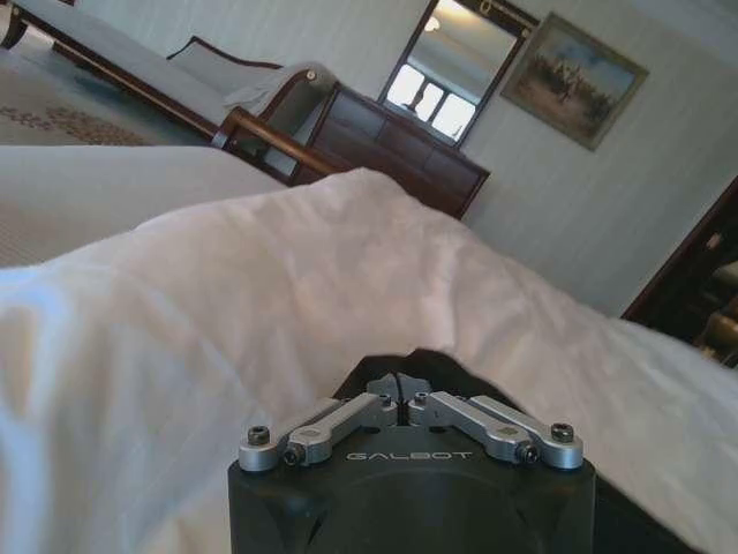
Estimate how far from the lens the surface at <567, 28> is.

About 308.6 centimeters from the camera.

What's the depth to the surface at <84, 379>?

17.0 centimeters.

What's the straight distance from the surface at <400, 307> over to the surface at <84, 379>?

Around 37.9 centimeters, point to point.

Can you tell me whether the surface at <400, 307> or the surface at <246, 416> is closer to the camera?

The surface at <246, 416> is closer to the camera.

